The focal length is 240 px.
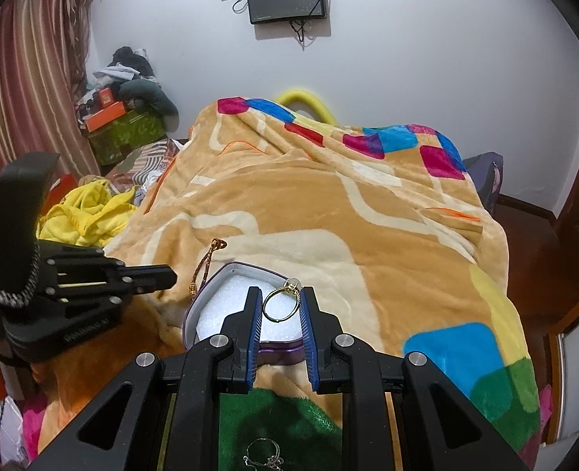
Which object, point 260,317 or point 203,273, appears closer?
point 260,317

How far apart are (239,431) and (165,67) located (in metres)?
1.895

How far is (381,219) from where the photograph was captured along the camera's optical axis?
0.270m

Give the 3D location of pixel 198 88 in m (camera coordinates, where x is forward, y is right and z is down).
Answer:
(1.304, -0.594, -0.982)

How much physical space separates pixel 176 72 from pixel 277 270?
1.700 metres

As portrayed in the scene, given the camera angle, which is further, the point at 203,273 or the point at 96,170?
the point at 96,170

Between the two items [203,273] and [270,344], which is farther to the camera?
[203,273]

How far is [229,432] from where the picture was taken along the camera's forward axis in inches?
4.76

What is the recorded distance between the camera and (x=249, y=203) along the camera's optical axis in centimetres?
29.4

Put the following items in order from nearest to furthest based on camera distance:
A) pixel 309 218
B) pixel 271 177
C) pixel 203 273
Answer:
pixel 203 273, pixel 309 218, pixel 271 177

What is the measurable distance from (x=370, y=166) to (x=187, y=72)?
1.437 meters

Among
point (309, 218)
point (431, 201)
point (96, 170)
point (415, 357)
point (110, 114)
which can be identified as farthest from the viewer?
point (96, 170)

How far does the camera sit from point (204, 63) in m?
1.169

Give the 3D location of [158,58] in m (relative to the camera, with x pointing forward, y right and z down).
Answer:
(1.162, -0.903, -1.255)

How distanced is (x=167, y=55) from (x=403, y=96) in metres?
1.525

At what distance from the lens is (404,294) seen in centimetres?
20.2

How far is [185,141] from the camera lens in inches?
35.69

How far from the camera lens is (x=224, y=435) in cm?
11.9

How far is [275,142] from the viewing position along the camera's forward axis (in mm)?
522

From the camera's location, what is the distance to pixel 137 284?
151 millimetres

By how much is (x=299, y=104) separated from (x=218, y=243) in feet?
4.076

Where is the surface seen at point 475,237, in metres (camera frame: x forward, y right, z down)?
(0.322, 0.319, 0.002)

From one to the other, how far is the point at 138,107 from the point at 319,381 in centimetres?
179.8
